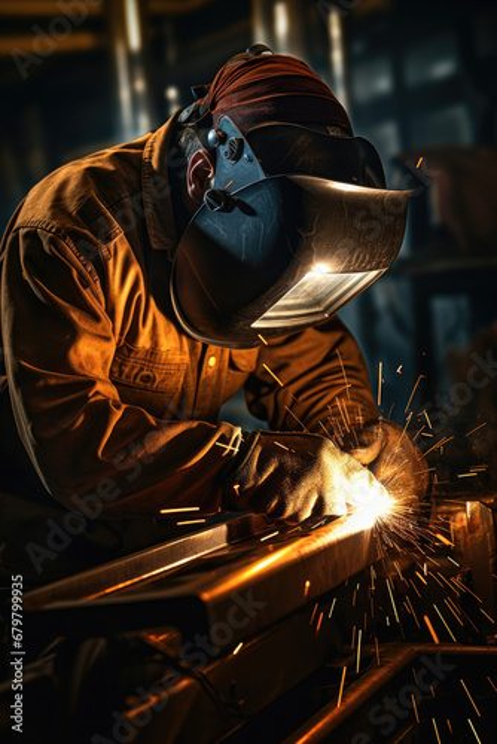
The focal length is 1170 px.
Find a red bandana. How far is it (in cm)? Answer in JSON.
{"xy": [273, 94], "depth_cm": 147.5}
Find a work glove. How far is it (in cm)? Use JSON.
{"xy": [298, 478], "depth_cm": 144.6}
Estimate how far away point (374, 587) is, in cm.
150.6
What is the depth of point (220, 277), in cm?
147.2
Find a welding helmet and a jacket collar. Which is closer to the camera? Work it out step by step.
Welding helmet: at (281, 232), depth ~ 140.0 cm
Jacket collar: at (161, 186), depth ~ 157.8 cm
Compare the depths: 140.0 < 157.8
Answer: welding helmet
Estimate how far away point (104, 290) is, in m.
1.515
